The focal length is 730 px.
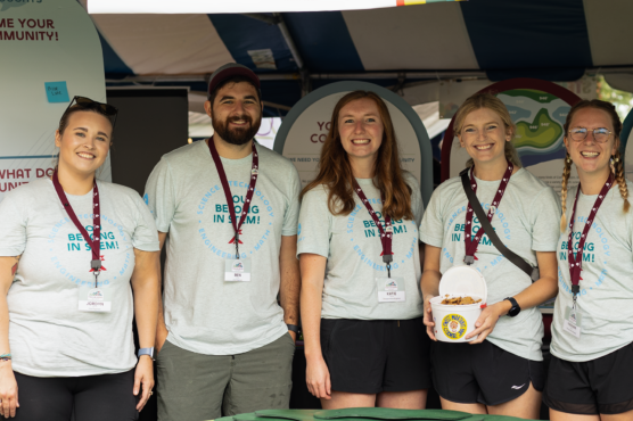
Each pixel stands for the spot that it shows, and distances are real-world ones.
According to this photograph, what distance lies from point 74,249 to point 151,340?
42 centimetres

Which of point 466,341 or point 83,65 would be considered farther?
point 83,65

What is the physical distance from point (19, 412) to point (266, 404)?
31.4 inches

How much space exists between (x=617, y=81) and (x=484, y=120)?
2293 mm

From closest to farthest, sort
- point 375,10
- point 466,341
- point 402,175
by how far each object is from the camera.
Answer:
point 466,341, point 402,175, point 375,10

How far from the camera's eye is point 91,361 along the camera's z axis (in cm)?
239

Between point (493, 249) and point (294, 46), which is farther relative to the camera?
point (294, 46)

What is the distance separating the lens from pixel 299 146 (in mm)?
3829

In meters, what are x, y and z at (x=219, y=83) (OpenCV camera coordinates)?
(-0.37, -0.49, 2.81)

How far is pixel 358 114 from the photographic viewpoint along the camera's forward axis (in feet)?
8.88

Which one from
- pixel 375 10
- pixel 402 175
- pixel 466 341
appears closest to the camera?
pixel 466 341

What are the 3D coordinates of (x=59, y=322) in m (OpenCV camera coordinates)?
(-0.81, 0.35, 2.38)

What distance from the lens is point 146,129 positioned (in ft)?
16.2

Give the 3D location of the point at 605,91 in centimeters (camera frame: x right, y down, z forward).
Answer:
(183, -75, 452)

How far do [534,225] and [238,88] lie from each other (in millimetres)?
1184

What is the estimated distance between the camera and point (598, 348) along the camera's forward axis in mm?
2306

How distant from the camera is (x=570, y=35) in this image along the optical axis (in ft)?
13.9

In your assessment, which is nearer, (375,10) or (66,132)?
(66,132)

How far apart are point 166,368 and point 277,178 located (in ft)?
2.58

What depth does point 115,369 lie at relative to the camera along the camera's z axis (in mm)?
2429

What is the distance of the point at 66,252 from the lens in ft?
7.79

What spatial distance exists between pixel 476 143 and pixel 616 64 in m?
2.32

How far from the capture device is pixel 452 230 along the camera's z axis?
8.46 feet
